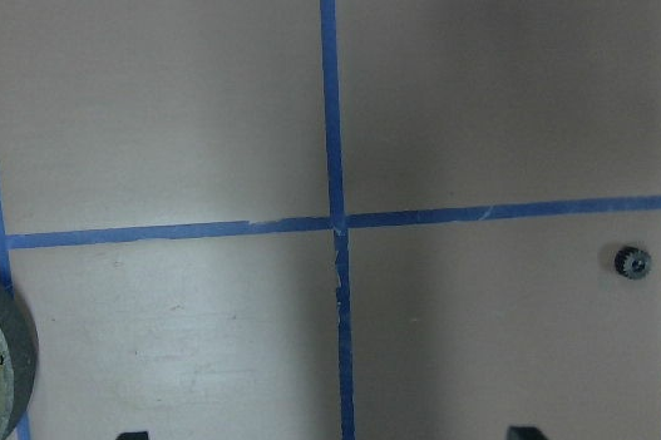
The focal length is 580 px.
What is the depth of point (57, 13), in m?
0.388
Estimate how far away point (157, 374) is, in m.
0.428
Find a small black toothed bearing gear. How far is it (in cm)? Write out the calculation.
Location: (634, 262)
Edges: (616, 257), (650, 268)
Size in pixels = √((650 − 616)² + (268 − 257)²) = 36 px
Actual size ≈ 2.5 cm
Distance = focal length × actual size ÷ size in pixels = 580 × 2.5 ÷ 36 = 40.3 cm
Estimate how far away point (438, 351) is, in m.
0.425
